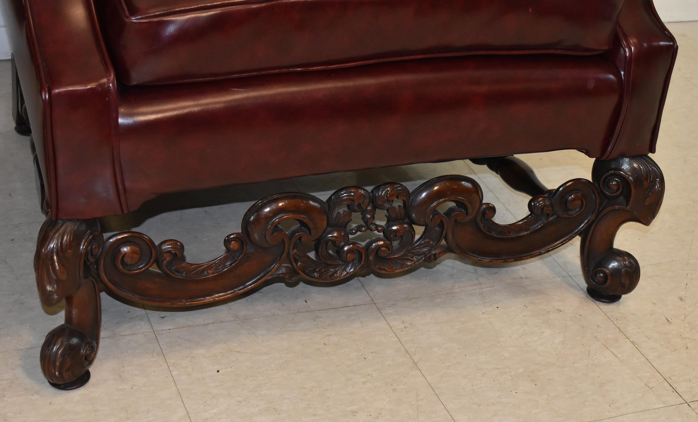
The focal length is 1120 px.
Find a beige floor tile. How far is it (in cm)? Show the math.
Location: (299, 370)
Endpoints: (167, 361), (423, 378)
Size in the image = sqrt((423 - 167)^2 + (378 - 361)^2) = 257 px
Real size ≈ 30.0 cm
Depth = focal length * real size / size in the image = 1120 * 30.0 / 257 = 130.7 cm
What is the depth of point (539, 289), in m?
1.48
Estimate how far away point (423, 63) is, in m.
1.26
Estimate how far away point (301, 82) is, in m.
1.21
